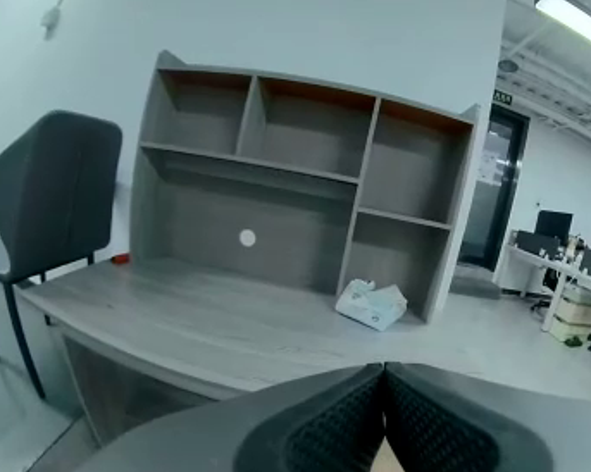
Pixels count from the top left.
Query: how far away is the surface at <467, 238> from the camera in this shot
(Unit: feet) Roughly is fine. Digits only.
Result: 10
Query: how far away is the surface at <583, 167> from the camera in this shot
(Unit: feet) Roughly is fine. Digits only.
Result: 7
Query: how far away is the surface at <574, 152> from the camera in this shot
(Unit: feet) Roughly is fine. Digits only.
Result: 7
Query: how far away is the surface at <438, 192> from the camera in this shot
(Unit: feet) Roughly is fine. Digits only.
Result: 2
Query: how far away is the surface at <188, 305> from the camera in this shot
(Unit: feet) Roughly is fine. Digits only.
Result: 2
